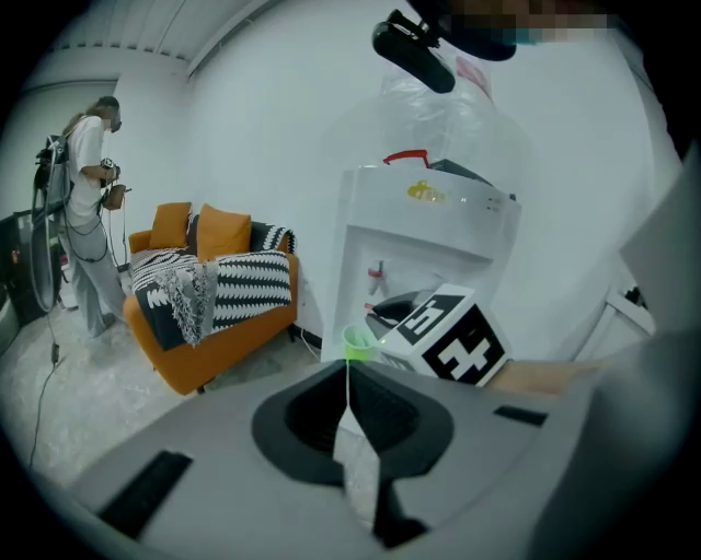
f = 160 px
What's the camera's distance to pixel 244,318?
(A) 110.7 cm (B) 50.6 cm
B
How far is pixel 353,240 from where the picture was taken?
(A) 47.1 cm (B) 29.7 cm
B
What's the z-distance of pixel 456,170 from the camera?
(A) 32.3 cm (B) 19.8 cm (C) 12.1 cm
B
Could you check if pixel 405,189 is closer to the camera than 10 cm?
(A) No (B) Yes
A
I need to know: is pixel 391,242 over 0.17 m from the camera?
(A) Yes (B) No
A
